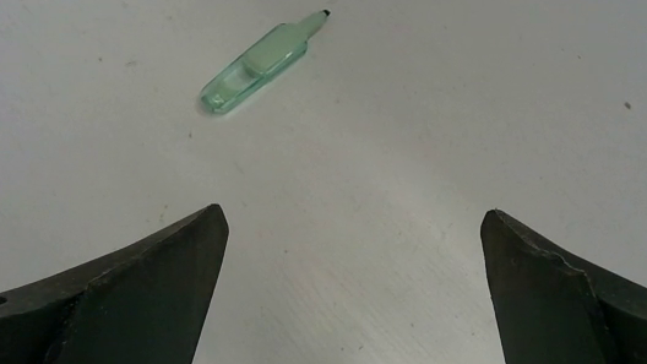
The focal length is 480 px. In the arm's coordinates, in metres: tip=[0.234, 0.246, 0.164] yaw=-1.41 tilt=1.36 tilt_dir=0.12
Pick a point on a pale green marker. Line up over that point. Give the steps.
Pale green marker: at (256, 68)
Where the gripper would land: (313, 308)
Offset right in the image ≈ -0.050 m
Offset up in the image ≈ 0.150 m
Image right, in the arm's axes = (cos(yaw), sin(yaw)) = (cos(-1.41), sin(-1.41)) = (0.160, -0.987)
Image up, in the arm's axes = (-sin(yaw), cos(yaw)) = (0.987, 0.160)
Move = offset right · image right + offset up · image up = -0.050 · (0.160, -0.987) + 0.150 · (0.987, 0.160) = (0.140, 0.073) m
New position = tip + move = (0.234, 0.246) + (0.140, 0.073) = (0.374, 0.319) m
Length of the move = √(0.140² + 0.073²) = 0.158 m
Lined up already (within 0.02 m)? 0.158 ≥ 0.02, so no
